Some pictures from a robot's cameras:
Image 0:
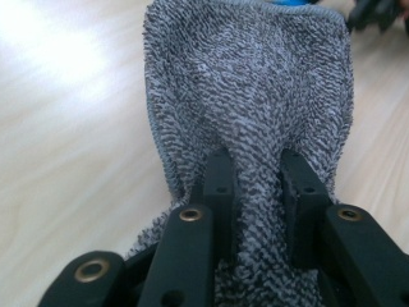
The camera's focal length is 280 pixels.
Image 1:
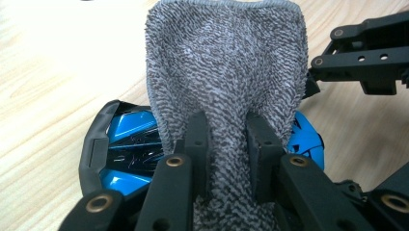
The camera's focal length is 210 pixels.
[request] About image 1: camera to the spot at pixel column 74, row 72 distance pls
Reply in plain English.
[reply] The spot at pixel column 74, row 72 has a depth from the camera of 0.191 metres.
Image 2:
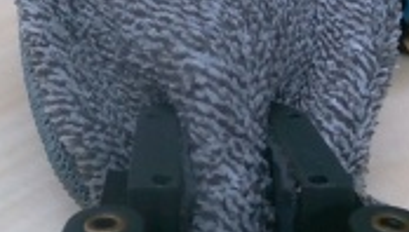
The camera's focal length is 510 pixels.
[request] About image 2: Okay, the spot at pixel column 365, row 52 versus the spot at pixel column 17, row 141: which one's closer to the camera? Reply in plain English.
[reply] From the camera's viewpoint, the closer of the spot at pixel column 365, row 52 and the spot at pixel column 17, row 141 is the spot at pixel column 365, row 52.
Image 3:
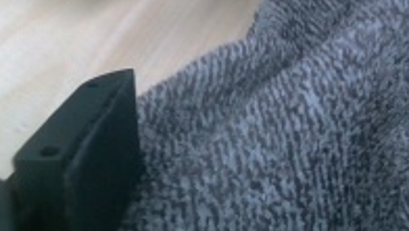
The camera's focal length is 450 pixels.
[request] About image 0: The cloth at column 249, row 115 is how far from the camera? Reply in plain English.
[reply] The cloth at column 249, row 115 sits 0.094 metres from the camera.
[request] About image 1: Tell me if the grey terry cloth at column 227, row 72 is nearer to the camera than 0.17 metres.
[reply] Yes.
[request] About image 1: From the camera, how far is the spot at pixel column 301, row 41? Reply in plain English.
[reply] The estimated depth of the spot at pixel column 301, row 41 from the camera is 0.111 metres.
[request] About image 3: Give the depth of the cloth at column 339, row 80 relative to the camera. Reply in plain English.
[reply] From where the picture was taken, the cloth at column 339, row 80 is about 0.114 metres away.
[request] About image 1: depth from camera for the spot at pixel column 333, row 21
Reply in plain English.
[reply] The image puts the spot at pixel column 333, row 21 at a depth of 0.230 metres.
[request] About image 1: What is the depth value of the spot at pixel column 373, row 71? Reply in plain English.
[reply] The spot at pixel column 373, row 71 sits 0.120 metres from the camera.
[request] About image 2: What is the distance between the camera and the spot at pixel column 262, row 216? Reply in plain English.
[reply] The range from the camera to the spot at pixel column 262, row 216 is 0.084 metres.
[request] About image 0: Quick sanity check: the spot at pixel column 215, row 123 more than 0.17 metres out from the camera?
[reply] No.
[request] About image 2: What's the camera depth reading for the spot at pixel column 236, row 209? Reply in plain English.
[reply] The distance between the camera and the spot at pixel column 236, row 209 comes out to 0.083 metres.
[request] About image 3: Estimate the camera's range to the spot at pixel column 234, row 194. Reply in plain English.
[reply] The spot at pixel column 234, row 194 appears at a camera distance of 0.098 metres.
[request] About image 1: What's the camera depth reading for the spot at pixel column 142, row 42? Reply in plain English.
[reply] Along the camera's viewing axis, the spot at pixel column 142, row 42 is 0.211 metres out.
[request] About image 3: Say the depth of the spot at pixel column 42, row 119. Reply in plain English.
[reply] Measured from the camera, the spot at pixel column 42, row 119 is 0.156 metres away.
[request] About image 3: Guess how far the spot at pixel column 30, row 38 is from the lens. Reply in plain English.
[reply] The spot at pixel column 30, row 38 lies at roughly 0.178 metres from the camera.
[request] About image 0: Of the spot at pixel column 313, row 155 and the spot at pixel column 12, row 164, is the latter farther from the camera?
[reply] Yes.
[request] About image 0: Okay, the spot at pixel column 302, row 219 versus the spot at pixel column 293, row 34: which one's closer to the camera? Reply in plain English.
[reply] Of the two, the spot at pixel column 302, row 219 and the spot at pixel column 293, row 34, the one nearest the camera is the spot at pixel column 302, row 219.
